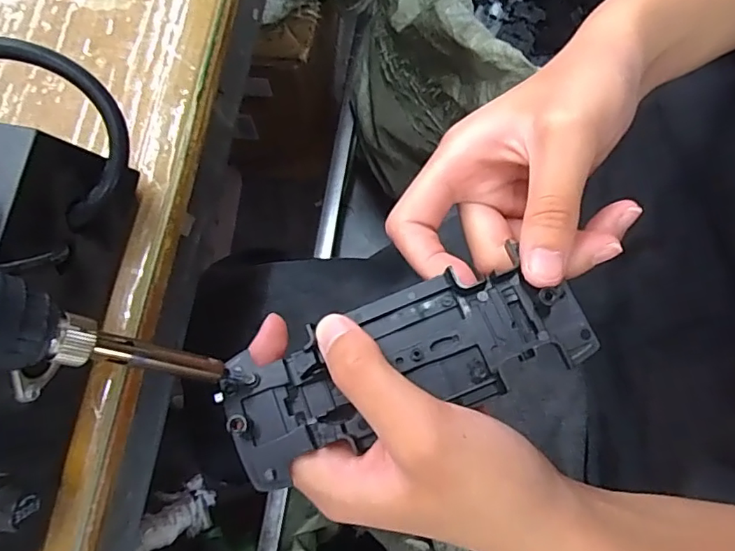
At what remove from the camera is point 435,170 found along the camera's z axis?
205mm

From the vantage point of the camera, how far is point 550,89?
0.646 ft

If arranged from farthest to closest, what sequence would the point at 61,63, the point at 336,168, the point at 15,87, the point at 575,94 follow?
the point at 336,168
the point at 15,87
the point at 575,94
the point at 61,63

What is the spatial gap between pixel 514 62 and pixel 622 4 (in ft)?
1.170

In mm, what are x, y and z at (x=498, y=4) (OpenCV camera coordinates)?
(171, -352, 699)

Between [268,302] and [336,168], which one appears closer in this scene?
[268,302]

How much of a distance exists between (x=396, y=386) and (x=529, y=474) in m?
0.050

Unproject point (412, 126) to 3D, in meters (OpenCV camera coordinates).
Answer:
(0.061, -0.203, 0.737)

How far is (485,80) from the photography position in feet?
1.984

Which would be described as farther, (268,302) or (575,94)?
(268,302)

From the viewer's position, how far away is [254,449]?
18.0 centimetres

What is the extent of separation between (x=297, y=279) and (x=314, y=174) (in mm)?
636

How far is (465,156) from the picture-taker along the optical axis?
0.203 m

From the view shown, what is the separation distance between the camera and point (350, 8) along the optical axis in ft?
2.796

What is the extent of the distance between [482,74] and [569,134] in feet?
1.488

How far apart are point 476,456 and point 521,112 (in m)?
0.123

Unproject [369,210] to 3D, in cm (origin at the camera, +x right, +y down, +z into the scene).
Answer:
(0.4, -12.9, 105.8)

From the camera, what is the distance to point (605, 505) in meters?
0.188

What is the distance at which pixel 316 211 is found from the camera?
3.524 ft

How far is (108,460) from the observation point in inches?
7.28

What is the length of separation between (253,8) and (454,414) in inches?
9.07

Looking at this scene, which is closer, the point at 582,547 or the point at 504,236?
the point at 582,547

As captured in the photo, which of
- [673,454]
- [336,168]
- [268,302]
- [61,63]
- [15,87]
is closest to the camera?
[61,63]
